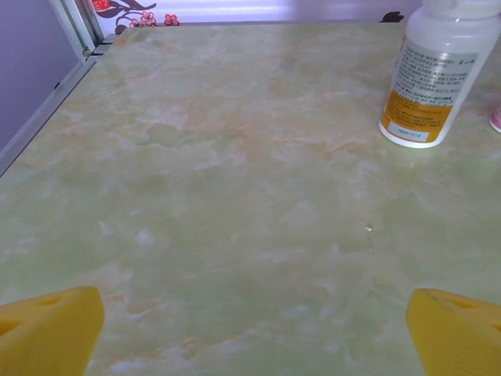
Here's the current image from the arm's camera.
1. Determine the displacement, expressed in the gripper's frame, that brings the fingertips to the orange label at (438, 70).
11.0 centimetres to the right; 4.4 centimetres up; 12.9 centimetres forward.
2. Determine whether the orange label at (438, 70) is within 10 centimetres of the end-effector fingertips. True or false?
False.
